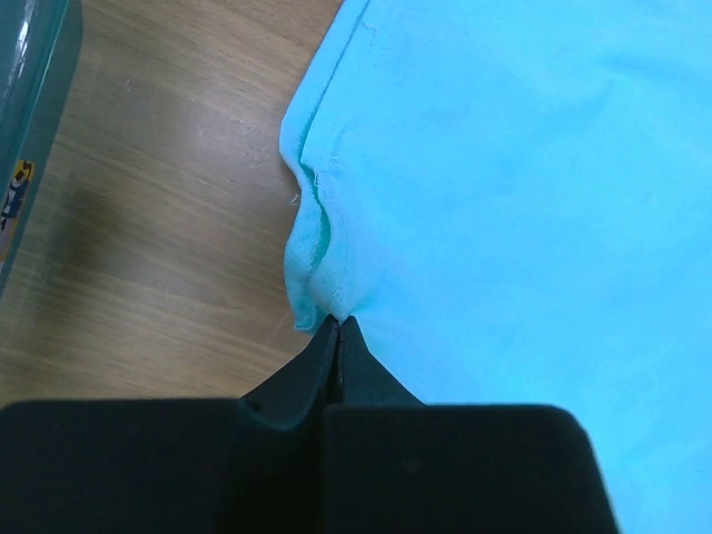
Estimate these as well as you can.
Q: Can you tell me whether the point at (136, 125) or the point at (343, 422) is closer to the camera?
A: the point at (343, 422)
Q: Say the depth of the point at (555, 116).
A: ~21.7 cm
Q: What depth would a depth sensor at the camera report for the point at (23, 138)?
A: ~14.7 cm
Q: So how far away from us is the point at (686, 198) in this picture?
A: ~24.0 cm
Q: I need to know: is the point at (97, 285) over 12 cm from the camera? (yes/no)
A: yes
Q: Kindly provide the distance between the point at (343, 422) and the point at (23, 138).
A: ~17.1 cm
